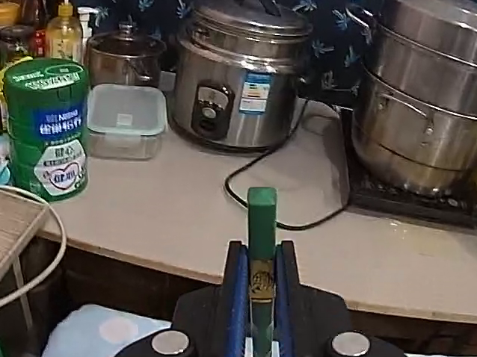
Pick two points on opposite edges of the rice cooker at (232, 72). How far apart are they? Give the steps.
True size ≈ 22.0 cm
Opposite edges: (178, 60), (296, 88)
Size in pixels = sqrt((296 - 178)^2 + (88 - 60)^2) = 121 px
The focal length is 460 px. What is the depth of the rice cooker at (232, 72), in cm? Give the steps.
Distance from the camera = focal length * true size / size in pixels = 460 * 22.0 / 121 = 83.6 cm
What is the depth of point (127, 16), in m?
1.096
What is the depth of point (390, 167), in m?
0.770
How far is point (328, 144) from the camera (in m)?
0.988
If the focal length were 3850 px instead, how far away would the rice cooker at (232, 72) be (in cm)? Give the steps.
Distance from the camera = focal length * true size / size in pixels = 3850 * 22.0 / 121 = 700.0 cm
